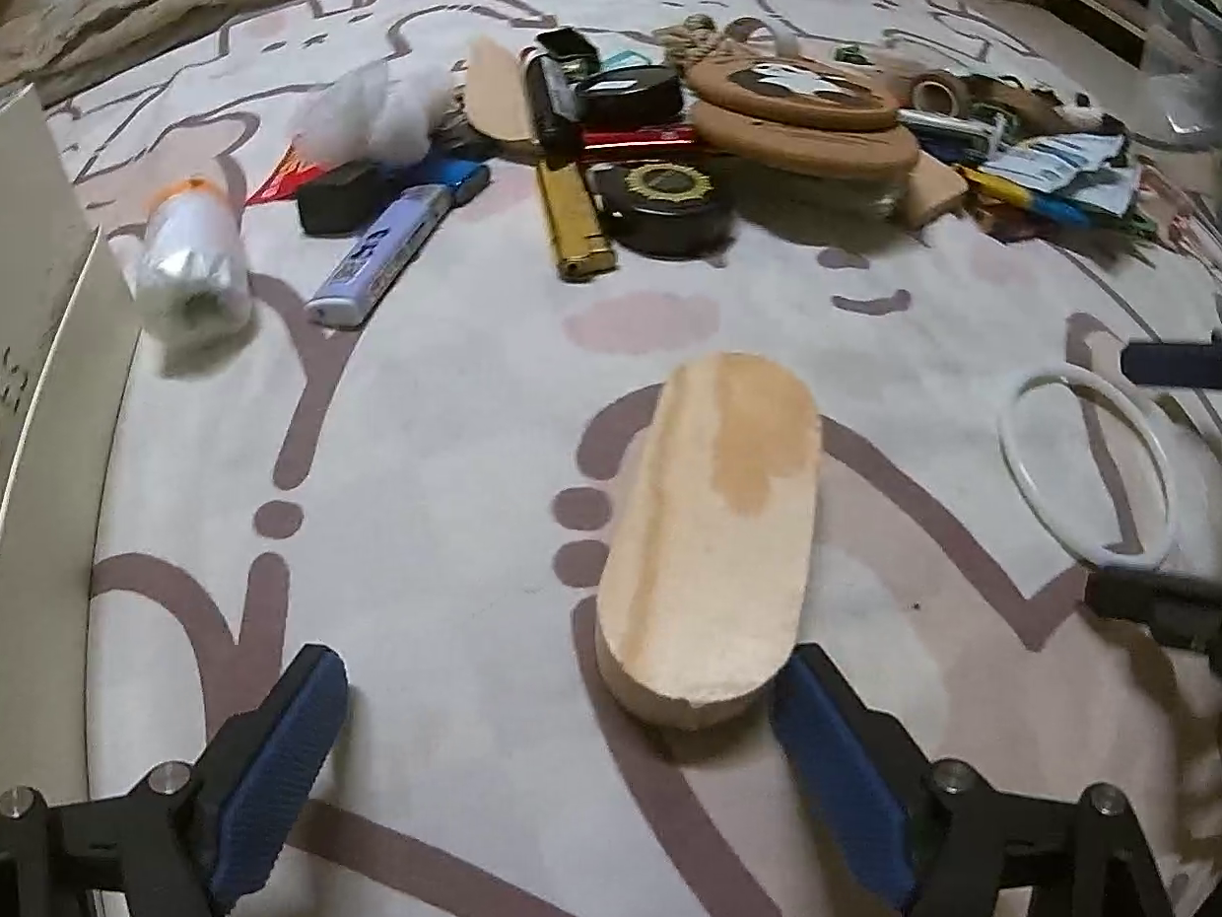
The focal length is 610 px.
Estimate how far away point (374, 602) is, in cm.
13.2
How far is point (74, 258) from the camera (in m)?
0.153
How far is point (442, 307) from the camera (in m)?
0.189
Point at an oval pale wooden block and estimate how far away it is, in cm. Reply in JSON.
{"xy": [707, 567], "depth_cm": 10.9}
